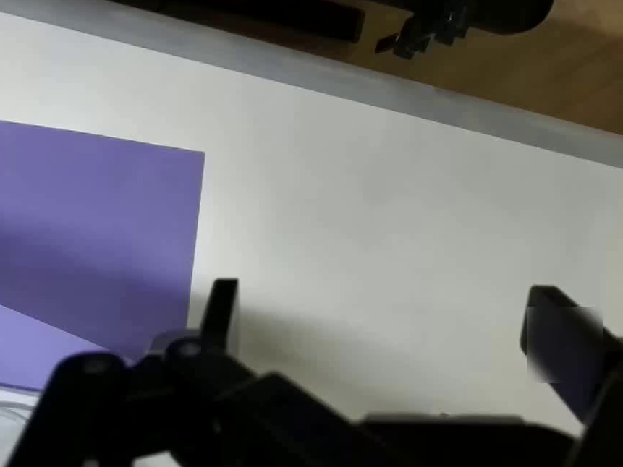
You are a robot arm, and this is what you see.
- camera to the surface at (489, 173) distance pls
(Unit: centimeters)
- 59.5 centimeters
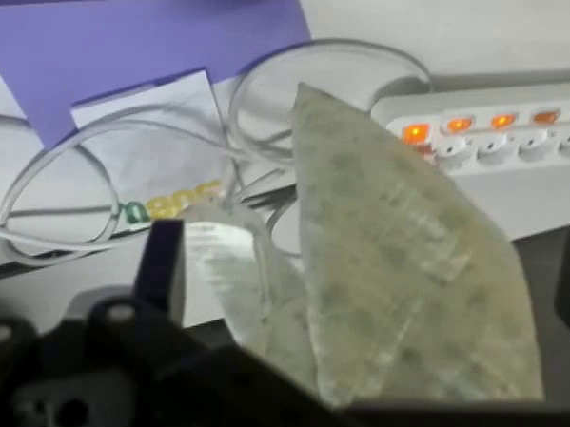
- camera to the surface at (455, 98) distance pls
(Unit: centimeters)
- 66.0 centimeters
